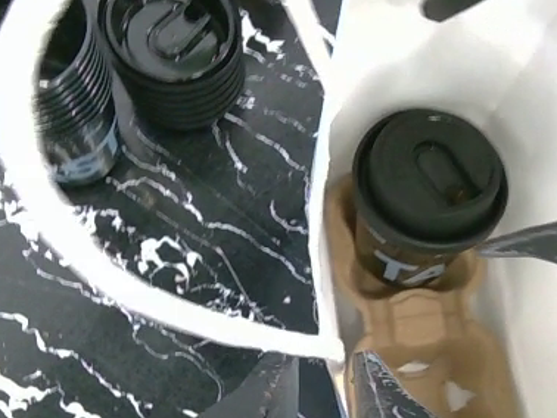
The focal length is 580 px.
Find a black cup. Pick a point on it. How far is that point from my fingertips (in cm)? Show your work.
Where the fingertips would meet: at (329, 362), depth ≈ 14.9 cm
Black cup: at (431, 183), depth ≈ 30.7 cm
Ahead = object depth - fingertip depth = 30.7 - 14.9 = 15.8 cm
Right of the fingertips ≈ 5.2 cm
Down from the fingertips ≈ -7.5 cm
Distance = √(ahead² + right² + down²) = √(15.8² + 5.2² + (-7.5)²) = 18.2 cm
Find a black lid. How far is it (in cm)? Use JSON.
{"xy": [168, 18], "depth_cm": 38.1}
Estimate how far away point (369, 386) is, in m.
0.12
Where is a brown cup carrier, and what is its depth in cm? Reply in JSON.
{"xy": [444, 356], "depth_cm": 37.2}
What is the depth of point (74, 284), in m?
0.39
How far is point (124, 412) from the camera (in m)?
0.38
